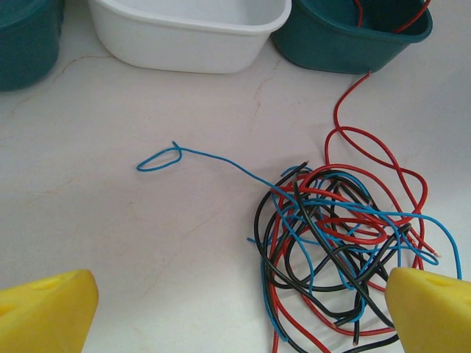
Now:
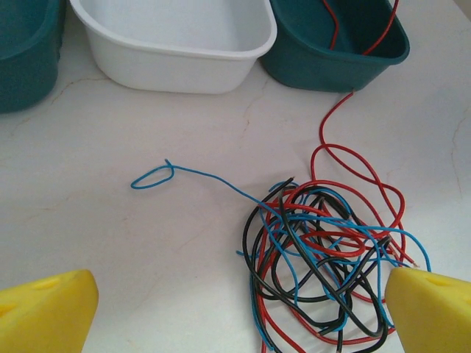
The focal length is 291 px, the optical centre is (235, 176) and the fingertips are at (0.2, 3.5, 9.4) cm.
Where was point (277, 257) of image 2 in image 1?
[290, 243]
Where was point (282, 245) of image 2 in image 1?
[297, 231]
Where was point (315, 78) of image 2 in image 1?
[330, 57]
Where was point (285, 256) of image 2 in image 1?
[299, 242]
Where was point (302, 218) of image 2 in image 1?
[317, 203]
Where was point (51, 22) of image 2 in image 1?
out of view
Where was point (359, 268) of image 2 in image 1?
[378, 256]
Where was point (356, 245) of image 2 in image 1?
[373, 233]
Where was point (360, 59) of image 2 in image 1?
[379, 36]
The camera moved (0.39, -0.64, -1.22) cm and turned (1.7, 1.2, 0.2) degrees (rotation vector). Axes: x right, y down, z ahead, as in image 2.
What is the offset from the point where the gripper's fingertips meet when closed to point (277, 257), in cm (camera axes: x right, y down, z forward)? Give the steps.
In image 1: (290, 243)
Lens distortion: small
Without the rotation = (290, 243) rotated by (-1.7, -1.2, -0.2) degrees = (284, 252)
Disparity in x = 284 - 277 = 7 px, too small to triangulate
Depth ~ 21.7 cm
Right of the camera = (x - centre x) * depth / focal length = (277 - 235) * 21.7 / 291 = 3.1 cm
Down from the camera = (y - centre y) * depth / focal length = (257 - 176) * 21.7 / 291 = 6.0 cm
From the fingertips = (right, down, depth) - fingertips = (3.1, 6.0, 21.7) - (0.2, 3.5, 9.4) = (2.9, 2.5, 12.3) cm
Between the fingers? no
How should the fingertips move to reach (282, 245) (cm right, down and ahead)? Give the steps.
In image 1: (297, 231)
Lens distortion: small
Without the rotation = (297, 231) rotated by (-1.7, -1.2, -0.2) degrees = (291, 240)
Disparity in x = 291 - 282 = 9 px, too small to triangulate
Depth ~ 20.9 cm
Right of the camera = (x - centre x) * depth / focal length = (282 - 235) * 20.9 / 291 = 3.4 cm
Down from the camera = (y - centre y) * depth / focal length = (245 - 176) * 20.9 / 291 = 5.0 cm
From the fingertips = (right, down, depth) - fingertips = (3.4, 5.0, 20.9) - (0.2, 3.5, 9.4) = (3.2, 1.5, 11.5) cm
Between the fingers? no
